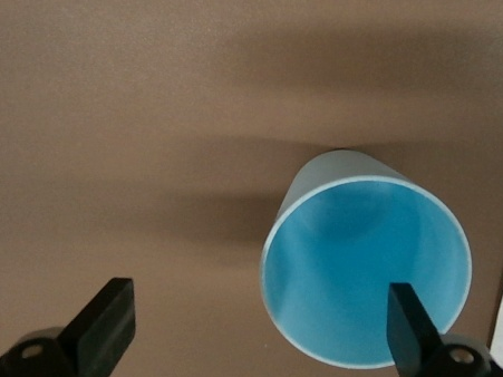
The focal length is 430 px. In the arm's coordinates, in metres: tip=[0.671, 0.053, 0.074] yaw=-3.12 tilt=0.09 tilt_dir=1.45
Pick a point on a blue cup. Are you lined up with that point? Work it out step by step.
Blue cup: at (358, 229)
Going straight down, the gripper lands at: (261, 302)
Offset right in the image ≈ 0.048 m
Offset up in the image ≈ -0.001 m
Image right, in the arm's axes = (cos(yaw), sin(yaw)) = (cos(-3.12), sin(-3.12)) = (-1.000, -0.022)
Image up, in the arm's axes = (-sin(yaw), cos(yaw)) = (0.022, -1.000)
Move = offset right * image right + offset up * image up = 0.048 * (-1.000, -0.022) + (-0.001) * (0.022, -1.000) = (-0.048, 0.000) m
New position = tip + move = (0.671, 0.053) + (-0.048, 0.000) = (0.623, 0.053) m
Length of the move = sqrt((-0.048)^2 + 0.000^2) = 0.048 m
Lined up (within 0.02 m)? 0.048 >= 0.02, so no
